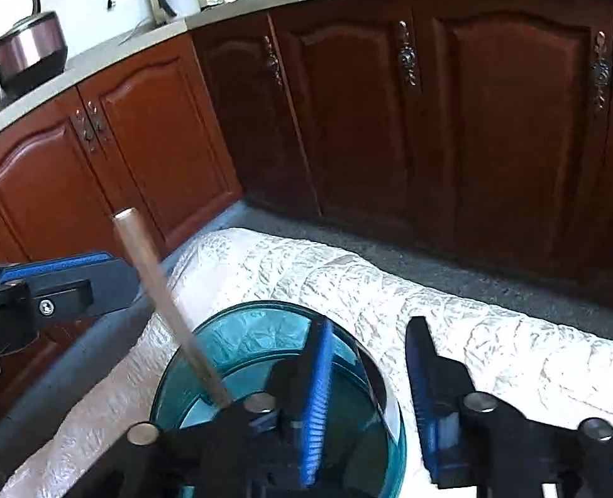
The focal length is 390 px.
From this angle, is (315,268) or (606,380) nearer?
(606,380)

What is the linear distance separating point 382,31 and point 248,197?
919 millimetres

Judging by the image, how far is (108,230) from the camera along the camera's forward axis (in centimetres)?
112.7

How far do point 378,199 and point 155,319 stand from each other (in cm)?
81.5

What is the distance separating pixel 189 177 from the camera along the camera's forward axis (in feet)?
4.279

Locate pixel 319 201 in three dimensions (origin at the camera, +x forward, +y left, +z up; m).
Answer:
(1.242, -0.040, 0.152)

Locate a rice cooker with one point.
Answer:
(25,43)

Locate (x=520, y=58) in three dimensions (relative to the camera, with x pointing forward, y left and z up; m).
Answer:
(0.572, -0.387, 0.355)

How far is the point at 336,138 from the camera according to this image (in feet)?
3.335

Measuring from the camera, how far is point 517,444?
0.061m

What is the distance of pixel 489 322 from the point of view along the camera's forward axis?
0.238m

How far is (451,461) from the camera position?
0.066 m

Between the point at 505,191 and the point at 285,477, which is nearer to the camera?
the point at 285,477

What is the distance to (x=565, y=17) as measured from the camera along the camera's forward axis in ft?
1.518

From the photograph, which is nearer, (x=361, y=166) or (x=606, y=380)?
(x=606, y=380)

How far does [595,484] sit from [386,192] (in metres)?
1.019

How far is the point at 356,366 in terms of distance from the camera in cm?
16.2

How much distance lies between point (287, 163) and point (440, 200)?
0.515 meters
